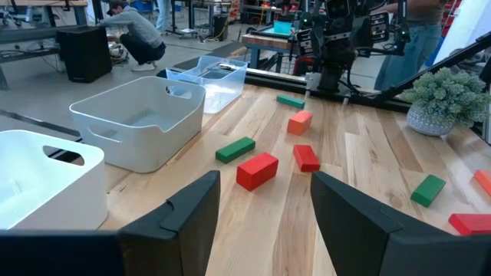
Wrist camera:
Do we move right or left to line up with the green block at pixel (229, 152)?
left

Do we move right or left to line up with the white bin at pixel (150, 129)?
left

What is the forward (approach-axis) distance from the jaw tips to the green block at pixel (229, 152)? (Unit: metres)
roughly 0.278 metres

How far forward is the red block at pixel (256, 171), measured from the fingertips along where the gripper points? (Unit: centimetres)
roughly 21.4 centimetres

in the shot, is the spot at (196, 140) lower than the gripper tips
no

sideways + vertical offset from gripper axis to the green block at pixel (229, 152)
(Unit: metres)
left by 0.041 metres / down by 0.102 metres

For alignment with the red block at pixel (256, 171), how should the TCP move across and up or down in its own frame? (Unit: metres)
right by 0.002 metres / down by 0.103 metres

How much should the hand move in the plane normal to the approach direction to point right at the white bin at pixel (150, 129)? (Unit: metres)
left by 0.137 metres / down by 0.042 metres

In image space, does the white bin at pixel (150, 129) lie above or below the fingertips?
above

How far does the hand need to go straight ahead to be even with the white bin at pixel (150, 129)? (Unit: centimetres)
roughly 21.2 centimetres

